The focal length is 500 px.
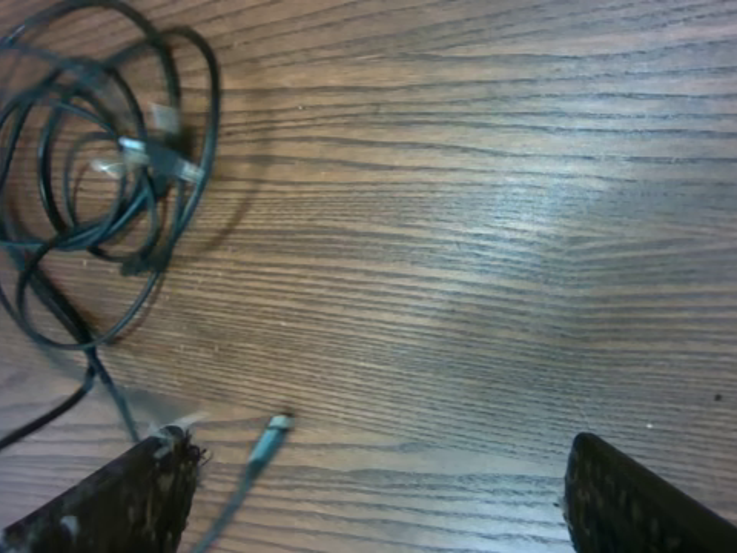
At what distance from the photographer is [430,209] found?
20.4cm

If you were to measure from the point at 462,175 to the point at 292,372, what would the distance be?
120 mm

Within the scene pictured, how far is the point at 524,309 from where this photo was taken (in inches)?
7.58

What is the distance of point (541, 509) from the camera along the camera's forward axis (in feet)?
0.65

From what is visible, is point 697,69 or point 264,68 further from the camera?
point 264,68

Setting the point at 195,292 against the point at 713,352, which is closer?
the point at 713,352

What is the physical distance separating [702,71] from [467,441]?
16.2 cm

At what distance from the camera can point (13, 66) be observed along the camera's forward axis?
292 mm

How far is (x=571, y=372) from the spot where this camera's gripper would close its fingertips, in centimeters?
11.9

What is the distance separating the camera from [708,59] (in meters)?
0.16

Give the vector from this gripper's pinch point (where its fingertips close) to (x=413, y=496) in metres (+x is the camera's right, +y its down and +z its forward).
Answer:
(0.016, 0.063, 0.124)

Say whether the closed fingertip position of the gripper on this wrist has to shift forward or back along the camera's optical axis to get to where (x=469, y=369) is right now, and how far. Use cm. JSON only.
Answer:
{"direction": "forward", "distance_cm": 10.9}

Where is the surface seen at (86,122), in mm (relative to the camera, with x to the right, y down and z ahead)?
(-153, -84, 274)

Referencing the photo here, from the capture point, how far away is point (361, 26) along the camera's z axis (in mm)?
208

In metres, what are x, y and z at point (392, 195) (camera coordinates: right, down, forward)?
(0.010, -0.034, 0.210)

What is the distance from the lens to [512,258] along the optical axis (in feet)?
0.63

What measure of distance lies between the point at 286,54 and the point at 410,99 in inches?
2.50

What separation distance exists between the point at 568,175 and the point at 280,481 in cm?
19.3

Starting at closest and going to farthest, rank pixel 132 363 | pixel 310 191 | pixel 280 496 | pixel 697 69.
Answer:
pixel 697 69
pixel 310 191
pixel 280 496
pixel 132 363

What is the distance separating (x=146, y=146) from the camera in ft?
0.84

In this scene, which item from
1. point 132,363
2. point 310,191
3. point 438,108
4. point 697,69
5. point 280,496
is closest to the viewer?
point 697,69

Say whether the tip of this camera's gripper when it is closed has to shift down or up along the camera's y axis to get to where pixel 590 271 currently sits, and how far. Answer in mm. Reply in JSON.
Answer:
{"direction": "up", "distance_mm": 36}

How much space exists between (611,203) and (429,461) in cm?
12.9

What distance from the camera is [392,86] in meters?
0.20

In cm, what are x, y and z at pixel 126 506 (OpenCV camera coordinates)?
(-3.3, 3.2, 6.9)

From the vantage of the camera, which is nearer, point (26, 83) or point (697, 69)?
point (697, 69)

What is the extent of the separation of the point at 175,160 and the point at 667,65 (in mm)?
217
